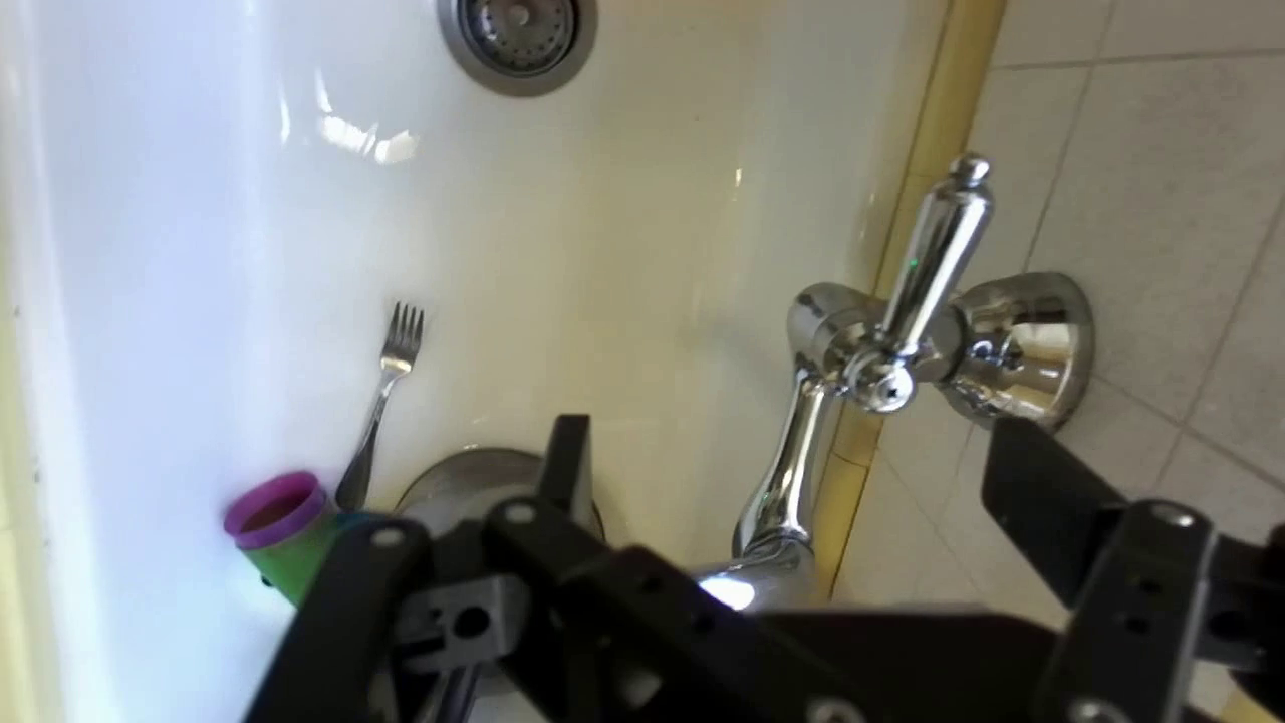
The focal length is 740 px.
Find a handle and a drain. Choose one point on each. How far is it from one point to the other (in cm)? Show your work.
Handle: at (957, 207), depth ≈ 21.5 cm
Drain: at (519, 41), depth ≈ 56.2 cm
Gap across the image ≈ 27.6 cm
Depth gap = 56.2 - 21.5 = 34.7 cm
Total distance = √(gap across the image² + depth gap²) = √(27.6² + 34.7²) = 44.3 cm
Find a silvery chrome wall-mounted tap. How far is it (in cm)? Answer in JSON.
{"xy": [997, 344], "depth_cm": 29.2}
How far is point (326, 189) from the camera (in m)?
0.59
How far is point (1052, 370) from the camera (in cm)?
28.3
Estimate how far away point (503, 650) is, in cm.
11.4
